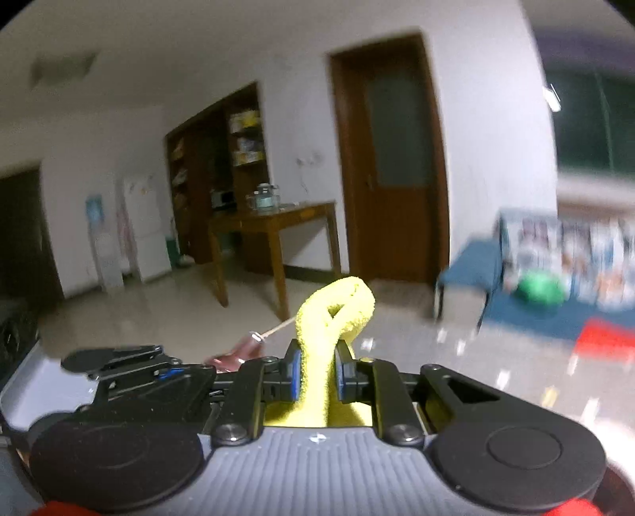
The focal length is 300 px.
**Find how much deeper the spot at (x=83, y=154) is than the spot at (x=381, y=73) in this image. I need it in centimetres. Digits only.**
75

**How much distance separates the camera from the spot at (x=410, y=299), in centimetres? Digits only.**
226

**Tell me how far into the scene the spot at (x=155, y=330) sits, measured from the camera. I need it in centimetres. Digits only.**
221

**Looking at this photo, what's the depth of the spot at (x=517, y=371), in centimetres? Digits only.**
38

**Please report the distance between the lens and the spot at (x=520, y=327). I need it in centimetres. Digits only.**
100

